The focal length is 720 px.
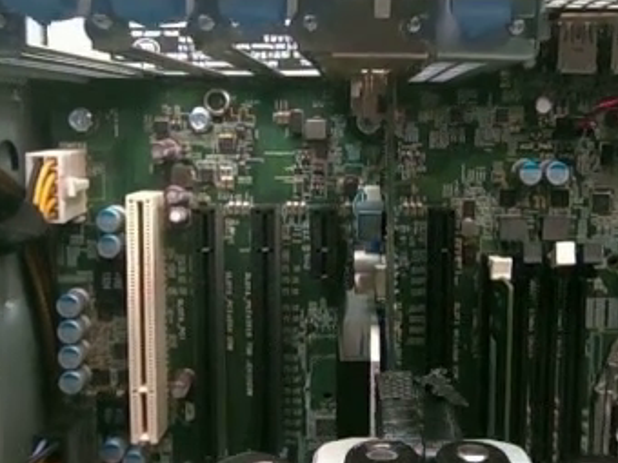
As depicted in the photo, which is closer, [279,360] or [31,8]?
[31,8]

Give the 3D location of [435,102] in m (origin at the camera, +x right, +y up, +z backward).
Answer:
(0.044, 0.045, -0.246)

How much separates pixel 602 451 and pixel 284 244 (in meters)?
0.138

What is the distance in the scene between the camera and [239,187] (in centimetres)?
25.5

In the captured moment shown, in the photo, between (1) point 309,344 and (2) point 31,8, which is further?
(1) point 309,344

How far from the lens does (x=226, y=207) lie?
10.08 inches

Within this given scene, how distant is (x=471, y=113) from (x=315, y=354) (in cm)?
10.3

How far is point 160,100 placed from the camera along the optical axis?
9.93 inches

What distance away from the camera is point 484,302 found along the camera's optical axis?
0.251m

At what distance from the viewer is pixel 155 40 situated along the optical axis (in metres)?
0.147

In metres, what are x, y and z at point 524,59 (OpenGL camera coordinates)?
(0.043, 0.035, -0.138)

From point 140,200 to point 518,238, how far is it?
0.426 feet

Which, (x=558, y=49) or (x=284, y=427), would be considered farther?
(x=284, y=427)

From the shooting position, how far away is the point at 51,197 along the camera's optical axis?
0.767ft

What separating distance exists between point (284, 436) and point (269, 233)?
7.5 centimetres

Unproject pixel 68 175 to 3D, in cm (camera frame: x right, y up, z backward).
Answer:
(-7.9, 1.9, -24.3)

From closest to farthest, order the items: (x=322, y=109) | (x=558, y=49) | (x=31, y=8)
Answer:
(x=31, y=8) → (x=558, y=49) → (x=322, y=109)

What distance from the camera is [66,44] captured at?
0.538 ft

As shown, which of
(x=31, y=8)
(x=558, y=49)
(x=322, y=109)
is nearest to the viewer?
(x=31, y=8)

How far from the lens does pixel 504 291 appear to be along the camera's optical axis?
0.229 meters

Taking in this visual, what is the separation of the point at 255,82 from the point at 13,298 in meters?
0.109

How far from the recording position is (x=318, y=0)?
0.135m

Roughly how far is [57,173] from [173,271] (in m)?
0.052
